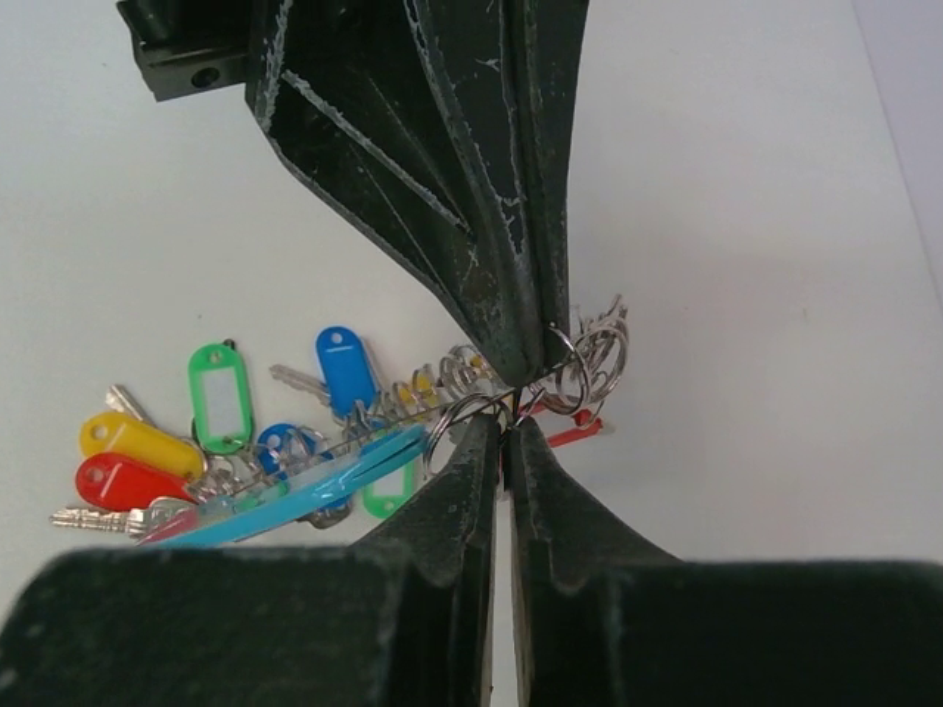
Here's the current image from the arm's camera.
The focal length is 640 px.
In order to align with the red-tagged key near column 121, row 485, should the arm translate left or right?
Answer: left
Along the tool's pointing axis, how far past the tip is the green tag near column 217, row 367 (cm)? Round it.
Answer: 9
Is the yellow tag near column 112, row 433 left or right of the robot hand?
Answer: left
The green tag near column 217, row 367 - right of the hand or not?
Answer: no
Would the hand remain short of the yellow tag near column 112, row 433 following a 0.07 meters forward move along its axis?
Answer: no
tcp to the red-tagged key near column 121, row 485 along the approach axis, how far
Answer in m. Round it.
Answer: 0.04
